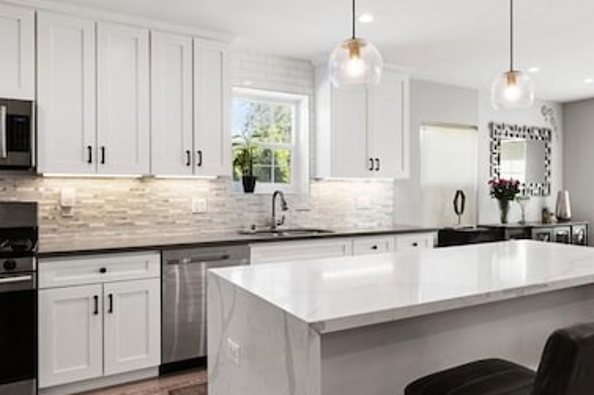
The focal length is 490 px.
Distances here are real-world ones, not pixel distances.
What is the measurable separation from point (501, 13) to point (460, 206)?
2778 mm

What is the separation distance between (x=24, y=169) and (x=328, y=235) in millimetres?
2194

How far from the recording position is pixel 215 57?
3.90 m

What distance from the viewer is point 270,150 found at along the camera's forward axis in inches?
181

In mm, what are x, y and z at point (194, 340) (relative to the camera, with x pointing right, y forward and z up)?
(-716, 3525, -1020)

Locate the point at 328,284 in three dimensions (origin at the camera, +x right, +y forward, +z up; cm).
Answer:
(12, 177, -32)

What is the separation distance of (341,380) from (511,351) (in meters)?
0.91

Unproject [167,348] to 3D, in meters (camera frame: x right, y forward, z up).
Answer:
(-0.88, 3.42, -1.04)

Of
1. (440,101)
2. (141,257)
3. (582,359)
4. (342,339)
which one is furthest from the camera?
(440,101)

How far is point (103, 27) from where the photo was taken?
3.49m

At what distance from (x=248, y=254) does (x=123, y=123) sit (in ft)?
4.25

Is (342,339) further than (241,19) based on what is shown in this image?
No

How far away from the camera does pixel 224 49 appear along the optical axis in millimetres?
3935

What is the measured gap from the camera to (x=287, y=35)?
3897 mm

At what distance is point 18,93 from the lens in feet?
10.6

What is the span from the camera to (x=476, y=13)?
3336 millimetres

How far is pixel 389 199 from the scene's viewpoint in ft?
16.8

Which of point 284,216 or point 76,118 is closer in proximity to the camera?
point 76,118

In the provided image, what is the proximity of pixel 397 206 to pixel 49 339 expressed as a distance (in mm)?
3427

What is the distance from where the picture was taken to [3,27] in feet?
10.5

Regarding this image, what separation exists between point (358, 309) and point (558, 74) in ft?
15.6

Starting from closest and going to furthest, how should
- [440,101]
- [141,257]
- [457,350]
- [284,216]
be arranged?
[457,350] → [141,257] → [284,216] → [440,101]

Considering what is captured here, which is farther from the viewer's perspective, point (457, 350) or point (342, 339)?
point (457, 350)
